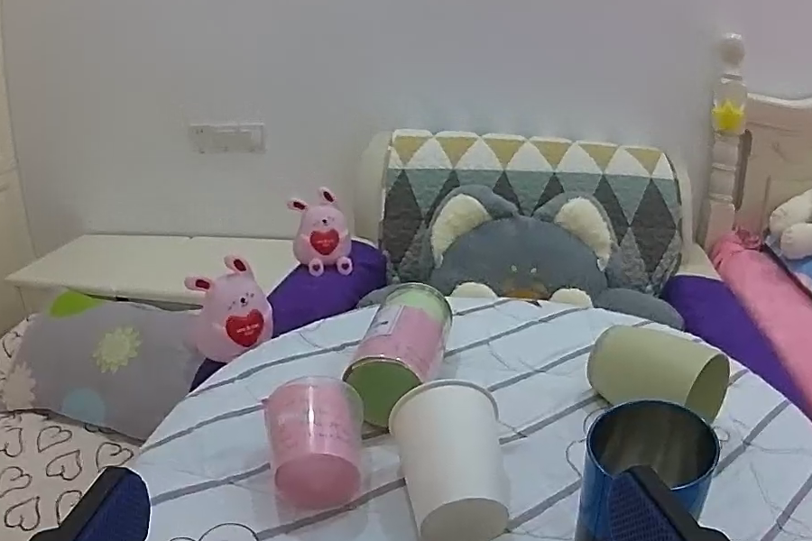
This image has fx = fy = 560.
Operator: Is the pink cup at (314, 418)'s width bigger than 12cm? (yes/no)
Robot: No
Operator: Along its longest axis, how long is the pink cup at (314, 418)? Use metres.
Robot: Roughly 0.086m at its longest.
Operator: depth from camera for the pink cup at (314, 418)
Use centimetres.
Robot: The camera is 34.9cm from the pink cup at (314, 418).
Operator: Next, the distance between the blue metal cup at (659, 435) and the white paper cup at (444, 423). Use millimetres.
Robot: They're about 129mm apart.
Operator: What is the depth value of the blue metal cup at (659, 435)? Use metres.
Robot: The camera is 0.253m from the blue metal cup at (659, 435).
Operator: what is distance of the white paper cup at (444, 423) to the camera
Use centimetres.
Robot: I'd say 32.9cm.
